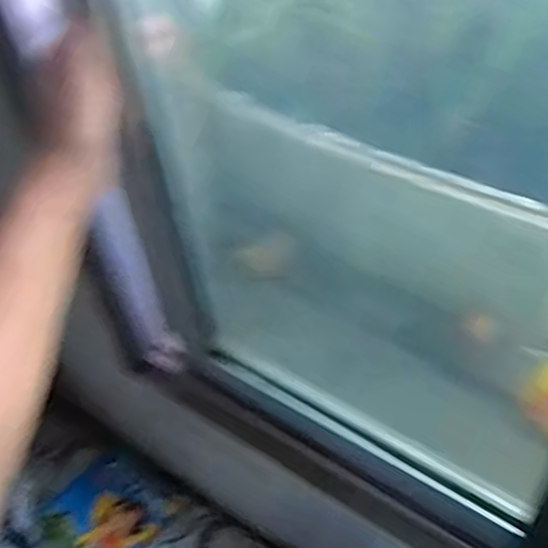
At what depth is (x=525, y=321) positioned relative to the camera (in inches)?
27.13

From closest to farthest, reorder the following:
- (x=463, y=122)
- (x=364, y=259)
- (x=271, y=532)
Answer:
(x=463, y=122) < (x=364, y=259) < (x=271, y=532)

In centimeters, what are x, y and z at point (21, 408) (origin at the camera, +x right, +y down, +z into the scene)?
(-13.8, 7.3, 39.9)

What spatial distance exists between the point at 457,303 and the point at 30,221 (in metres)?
0.489

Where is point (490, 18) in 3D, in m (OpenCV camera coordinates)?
(0.228, -0.270, 0.716)

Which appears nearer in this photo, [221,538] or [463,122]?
[463,122]

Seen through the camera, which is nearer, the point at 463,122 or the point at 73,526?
the point at 463,122

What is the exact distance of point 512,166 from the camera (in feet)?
2.418

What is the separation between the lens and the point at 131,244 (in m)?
0.652

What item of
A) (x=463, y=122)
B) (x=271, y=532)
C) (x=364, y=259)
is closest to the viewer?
(x=463, y=122)

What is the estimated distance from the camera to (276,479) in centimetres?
88.4

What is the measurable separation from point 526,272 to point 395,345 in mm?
188

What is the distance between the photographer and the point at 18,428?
15.73 inches

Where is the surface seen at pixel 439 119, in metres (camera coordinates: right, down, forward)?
(0.175, -0.164, 0.728)

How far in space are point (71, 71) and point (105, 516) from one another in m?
0.651

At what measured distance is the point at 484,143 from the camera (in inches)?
28.75

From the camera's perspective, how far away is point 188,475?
35.35 inches

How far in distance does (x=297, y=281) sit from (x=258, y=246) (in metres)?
0.063

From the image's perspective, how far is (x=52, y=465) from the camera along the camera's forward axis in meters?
0.953

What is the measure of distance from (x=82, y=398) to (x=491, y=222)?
1.797 feet

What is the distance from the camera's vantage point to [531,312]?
683 millimetres

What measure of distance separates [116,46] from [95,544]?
674 mm

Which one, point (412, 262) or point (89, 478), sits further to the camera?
point (89, 478)
